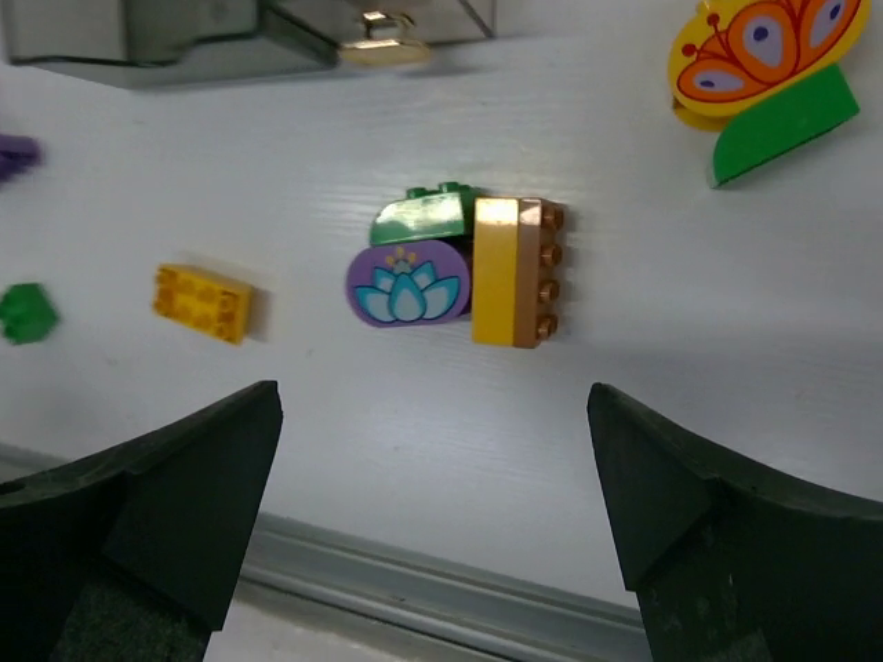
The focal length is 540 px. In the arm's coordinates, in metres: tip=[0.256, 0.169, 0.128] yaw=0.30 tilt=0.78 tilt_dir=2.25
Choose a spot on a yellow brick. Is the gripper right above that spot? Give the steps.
Yellow brick: at (494, 262)
Spot straight below the gripper: (513, 340)
Offset right in the picture ≈ -0.010 m
Offset up in the picture ≈ 0.033 m
Picture right, in the arm's axes = (cos(yaw), sin(yaw)) = (cos(0.30), sin(0.30)) = (0.955, 0.296)
Picture up, in the arm's axes = (-sin(yaw), cos(yaw)) = (-0.296, 0.955)
Move = offset right × picture right + offset up × picture up = -0.010 × (0.955, 0.296) + 0.033 × (-0.296, 0.955) = (-0.019, 0.029) m
New position = tip + move = (0.256, 0.169) + (-0.019, 0.029) = (0.237, 0.198) m
Length of the move = √((-0.019)² + 0.029²) = 0.035 m
Lined up (within 0.02 m)? 0.035 ≥ 0.02, so no
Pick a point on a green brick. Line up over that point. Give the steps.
Green brick: at (29, 317)
Spot straight below the gripper: (513, 340)
Offset right in the picture ≈ -0.342 m
Offset up in the picture ≈ -0.010 m (as if seen from straight overhead; perspective puts the point's pixel above the landing spot)
Picture right, in the arm's axes = (cos(yaw), sin(yaw)) = (cos(0.30), sin(0.30)) = (0.955, 0.296)
Picture up, in the arm's axes = (-sin(yaw), cos(yaw)) = (-0.296, 0.955)
Move = offset right × picture right + offset up × picture up = -0.342 × (0.955, 0.296) + (-0.010) × (-0.296, 0.955) = (-0.324, -0.111) m
New position = tip + move = (0.256, 0.169) + (-0.324, -0.111) = (-0.068, 0.058) m
Length of the move = √((-0.324)² + (-0.111)²) = 0.342 m
Already lined up (within 0.02 m)? 0.342 ≥ 0.02, so no
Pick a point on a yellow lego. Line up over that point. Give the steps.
Yellow lego: at (207, 302)
Spot straight below the gripper: (513, 340)
Offset right in the picture ≈ -0.181 m
Offset up in the picture ≈ 0.008 m
Picture right, in the arm's axes = (cos(yaw), sin(yaw)) = (cos(0.30), sin(0.30)) = (0.955, 0.296)
Picture up, in the arm's axes = (-sin(yaw), cos(yaw)) = (-0.296, 0.955)
Move = offset right × picture right + offset up × picture up = -0.181 × (0.955, 0.296) + 0.008 × (-0.296, 0.955) = (-0.175, -0.046) m
New position = tip + move = (0.256, 0.169) + (-0.175, -0.046) = (0.081, 0.123) m
Length of the move = √((-0.175)² + (-0.046)²) = 0.181 m
Already lined up (within 0.02 m)? 0.181 ≥ 0.02, so no
